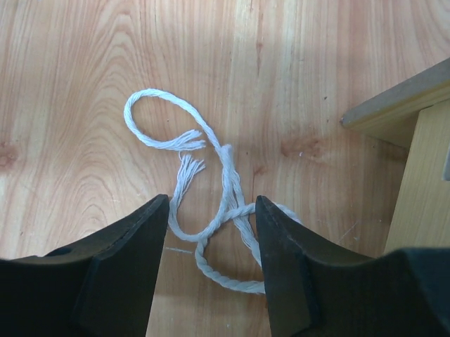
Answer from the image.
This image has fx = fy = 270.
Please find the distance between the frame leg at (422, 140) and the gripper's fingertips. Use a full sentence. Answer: The Euclidean distance from the gripper fingertips to the frame leg at (422, 140) is 100 millimeters.
